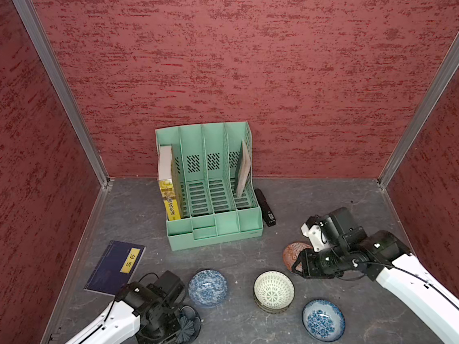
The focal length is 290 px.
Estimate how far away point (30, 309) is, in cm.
82.4
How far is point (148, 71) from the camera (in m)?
0.915
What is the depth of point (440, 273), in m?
0.945
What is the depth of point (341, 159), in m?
1.192
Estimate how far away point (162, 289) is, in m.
0.646
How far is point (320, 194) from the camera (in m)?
1.195
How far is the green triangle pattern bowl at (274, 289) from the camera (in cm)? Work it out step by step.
Edges: (259, 275), (288, 303)
Real size: about 11.4 cm
Apparent size = sqrt((288 - 259)^2 + (303 - 275)^2) = 40 px
Depth = focal length * real size / apparent size = 290 * 11.4 / 40 = 82.7 cm
